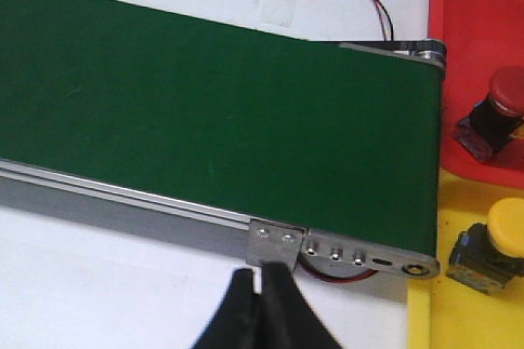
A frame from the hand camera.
If the camera-carrying gripper advances 10 centimetres, do the fingertips travel past the point even with the yellow button at column 520, row 228? True or false? false
Which lateral direction decreases the gripper's distance from the red button at column 516, row 88? right
When the red button at column 516, row 88 is moved to the yellow button at column 520, row 228, is the motion up or down in the image? down
